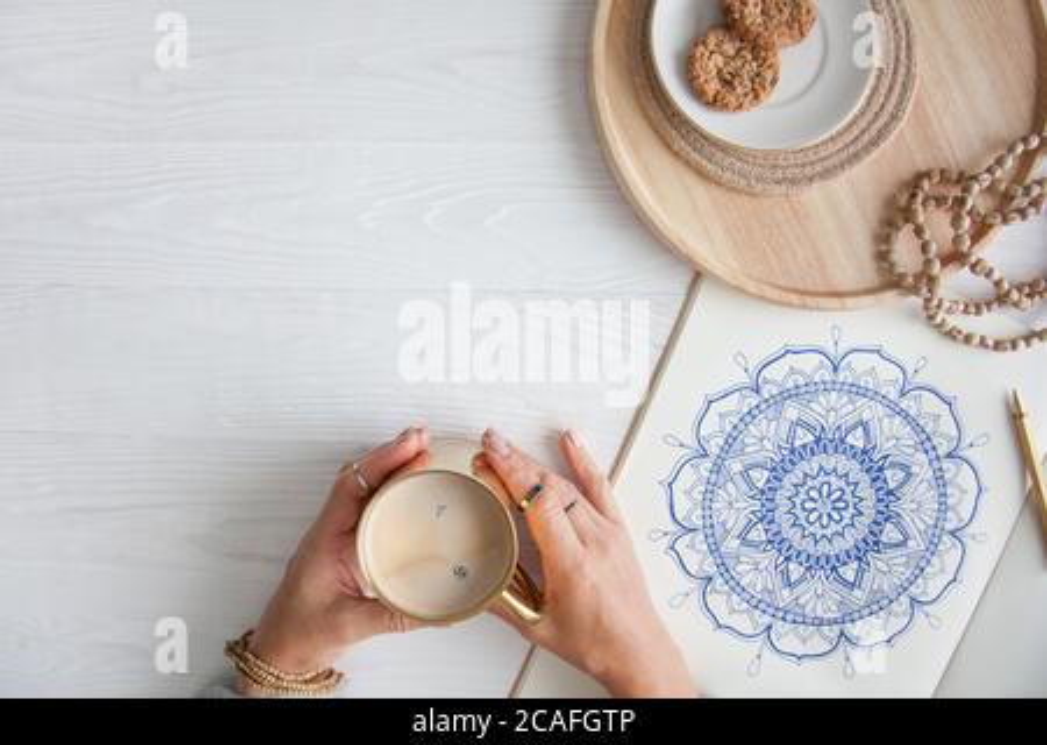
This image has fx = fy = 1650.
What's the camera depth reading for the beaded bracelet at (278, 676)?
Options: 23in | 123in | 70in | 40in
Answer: 40in
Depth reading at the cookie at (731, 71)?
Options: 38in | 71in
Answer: 38in
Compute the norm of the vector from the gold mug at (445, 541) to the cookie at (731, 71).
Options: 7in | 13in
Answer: 13in
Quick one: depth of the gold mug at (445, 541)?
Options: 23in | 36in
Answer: 36in
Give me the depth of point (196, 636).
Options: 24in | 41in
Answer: 41in
